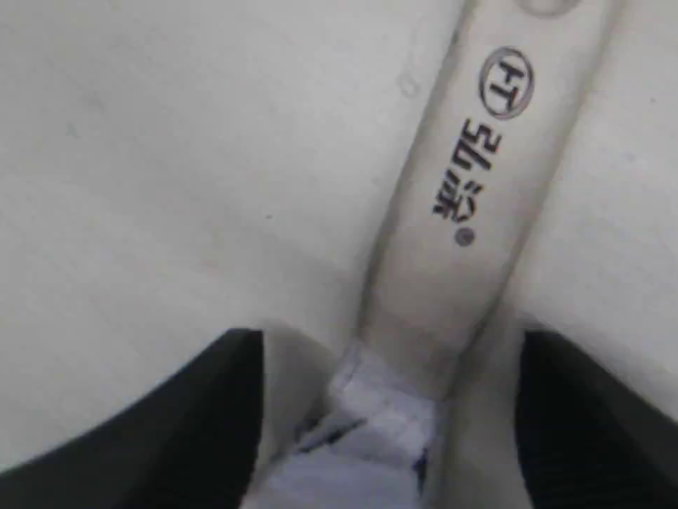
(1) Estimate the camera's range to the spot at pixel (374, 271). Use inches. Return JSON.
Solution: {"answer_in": 5}
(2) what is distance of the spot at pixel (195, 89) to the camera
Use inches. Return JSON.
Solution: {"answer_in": 5}
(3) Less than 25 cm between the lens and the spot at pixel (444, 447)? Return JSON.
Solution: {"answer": true}
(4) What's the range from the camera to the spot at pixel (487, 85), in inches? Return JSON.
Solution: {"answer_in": 4}
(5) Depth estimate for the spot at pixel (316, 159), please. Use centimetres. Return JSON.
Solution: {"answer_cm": 13}
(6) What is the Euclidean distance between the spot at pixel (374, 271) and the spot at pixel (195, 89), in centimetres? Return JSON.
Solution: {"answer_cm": 6}
